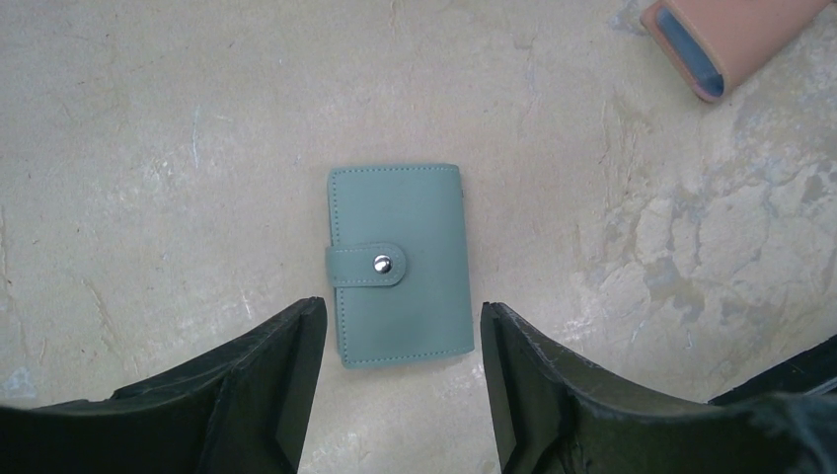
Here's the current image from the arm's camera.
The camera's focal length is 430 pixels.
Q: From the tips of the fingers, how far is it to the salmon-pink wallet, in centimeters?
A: 25.6 centimetres
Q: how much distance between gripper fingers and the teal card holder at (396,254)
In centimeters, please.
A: 7.4 centimetres
